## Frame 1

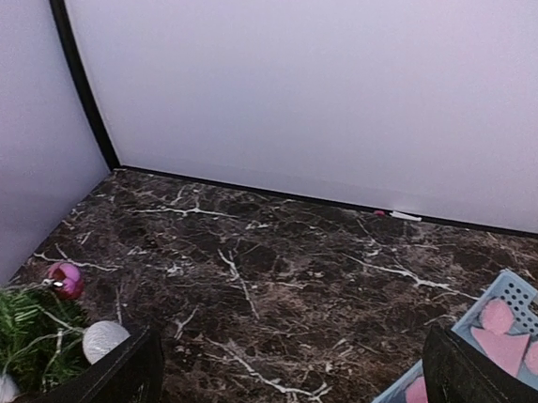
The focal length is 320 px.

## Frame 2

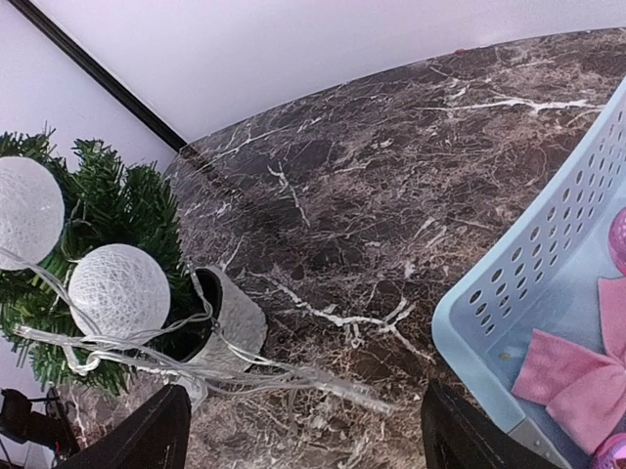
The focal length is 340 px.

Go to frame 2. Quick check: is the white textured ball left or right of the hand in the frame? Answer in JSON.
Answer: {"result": "left"}
